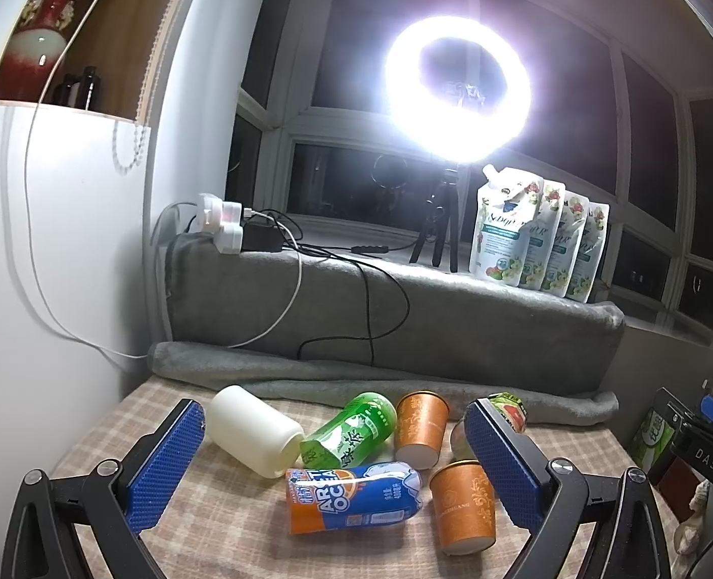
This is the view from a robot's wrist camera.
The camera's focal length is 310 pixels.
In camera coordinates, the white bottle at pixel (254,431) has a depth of 28.0 cm.
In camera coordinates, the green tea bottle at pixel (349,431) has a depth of 31.6 cm.
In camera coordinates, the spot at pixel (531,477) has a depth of 6.1 cm.
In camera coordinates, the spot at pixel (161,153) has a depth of 41.7 cm.
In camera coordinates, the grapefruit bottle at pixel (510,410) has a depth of 34.8 cm.
